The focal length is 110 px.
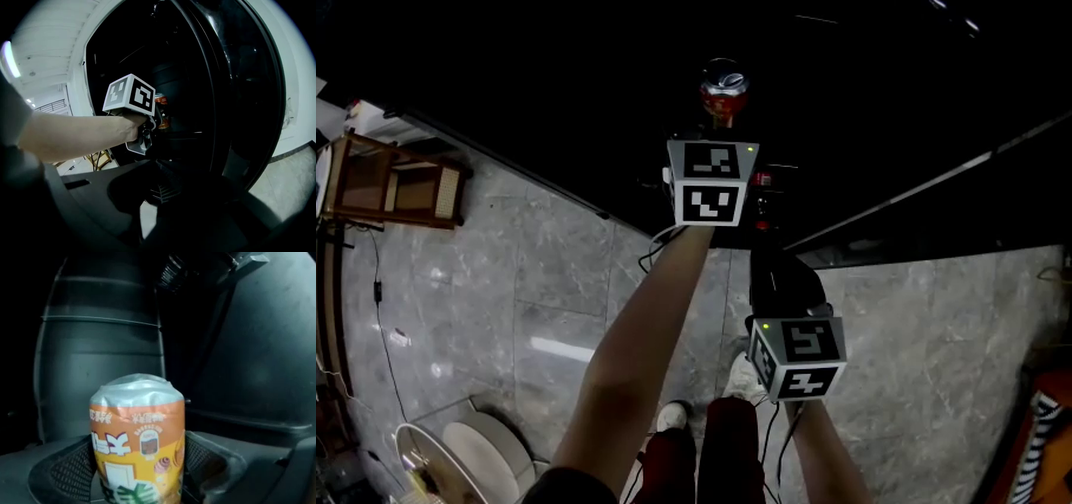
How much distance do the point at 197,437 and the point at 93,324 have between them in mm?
270

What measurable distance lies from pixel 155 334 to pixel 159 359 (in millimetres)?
63

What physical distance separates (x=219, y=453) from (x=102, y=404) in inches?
2.62

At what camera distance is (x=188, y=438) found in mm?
77

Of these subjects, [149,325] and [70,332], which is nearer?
[70,332]

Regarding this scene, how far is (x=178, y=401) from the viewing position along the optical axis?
0.219 ft

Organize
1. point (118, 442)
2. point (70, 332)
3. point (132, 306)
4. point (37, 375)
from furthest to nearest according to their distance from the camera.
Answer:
point (132, 306) > point (70, 332) > point (37, 375) > point (118, 442)

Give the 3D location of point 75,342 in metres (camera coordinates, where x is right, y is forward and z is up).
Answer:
(-0.168, 0.194, 0.075)

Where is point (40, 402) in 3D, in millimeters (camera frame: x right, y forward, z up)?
(-224, 151, -49)

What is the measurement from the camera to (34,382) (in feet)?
0.48

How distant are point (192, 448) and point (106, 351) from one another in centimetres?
22.7

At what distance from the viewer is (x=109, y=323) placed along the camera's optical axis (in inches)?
9.02

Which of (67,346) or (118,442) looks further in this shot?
(67,346)

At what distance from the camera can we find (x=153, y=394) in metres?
0.06

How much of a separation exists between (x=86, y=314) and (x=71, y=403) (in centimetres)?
19.6

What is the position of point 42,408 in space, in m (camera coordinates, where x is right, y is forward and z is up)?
(-0.221, 0.151, -0.059)

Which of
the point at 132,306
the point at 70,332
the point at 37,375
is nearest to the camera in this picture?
the point at 37,375

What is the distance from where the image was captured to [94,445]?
0.06 metres

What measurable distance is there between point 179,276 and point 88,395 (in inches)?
11.57

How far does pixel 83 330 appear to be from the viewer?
0.20 m

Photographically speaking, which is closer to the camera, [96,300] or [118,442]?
[118,442]

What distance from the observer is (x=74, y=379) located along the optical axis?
0.620 feet

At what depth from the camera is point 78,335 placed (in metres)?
0.20
